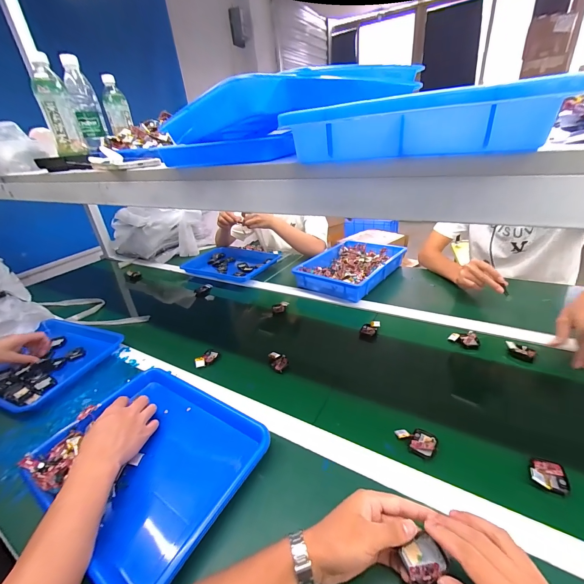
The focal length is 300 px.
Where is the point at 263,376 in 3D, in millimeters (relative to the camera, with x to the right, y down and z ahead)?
(-60, 175, 611)

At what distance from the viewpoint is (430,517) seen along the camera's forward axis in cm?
31.7

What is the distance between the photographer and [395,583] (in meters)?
0.324

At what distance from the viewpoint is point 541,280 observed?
35.43 inches

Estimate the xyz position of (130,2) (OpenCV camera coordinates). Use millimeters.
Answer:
(-792, -1420, 1452)

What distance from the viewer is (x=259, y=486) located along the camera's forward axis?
16.77 inches

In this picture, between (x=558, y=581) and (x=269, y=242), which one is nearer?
(x=558, y=581)

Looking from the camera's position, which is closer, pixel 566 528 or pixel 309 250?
pixel 566 528

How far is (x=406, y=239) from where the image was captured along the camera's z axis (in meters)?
2.424

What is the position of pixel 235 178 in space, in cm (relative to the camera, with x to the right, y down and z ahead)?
(-6.8, -13.6, 35.6)

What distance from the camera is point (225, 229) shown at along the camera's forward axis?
1140mm

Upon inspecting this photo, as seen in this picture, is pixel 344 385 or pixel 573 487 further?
pixel 344 385

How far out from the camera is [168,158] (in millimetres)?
380

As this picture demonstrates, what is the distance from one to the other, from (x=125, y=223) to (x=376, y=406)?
3.944 feet

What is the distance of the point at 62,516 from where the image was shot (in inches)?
13.33

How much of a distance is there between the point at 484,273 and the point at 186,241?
3.444 feet

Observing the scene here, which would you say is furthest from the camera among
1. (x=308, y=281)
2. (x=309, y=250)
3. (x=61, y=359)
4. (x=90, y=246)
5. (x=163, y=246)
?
(x=90, y=246)

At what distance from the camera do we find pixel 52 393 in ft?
1.979

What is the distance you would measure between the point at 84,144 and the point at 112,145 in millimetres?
136

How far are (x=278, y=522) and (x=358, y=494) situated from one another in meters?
0.136

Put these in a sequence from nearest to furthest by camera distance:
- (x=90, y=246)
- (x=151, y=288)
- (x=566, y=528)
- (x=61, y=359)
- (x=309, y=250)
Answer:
(x=566, y=528), (x=61, y=359), (x=309, y=250), (x=151, y=288), (x=90, y=246)

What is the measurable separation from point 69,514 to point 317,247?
94.7cm

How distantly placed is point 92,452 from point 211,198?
14.74 inches
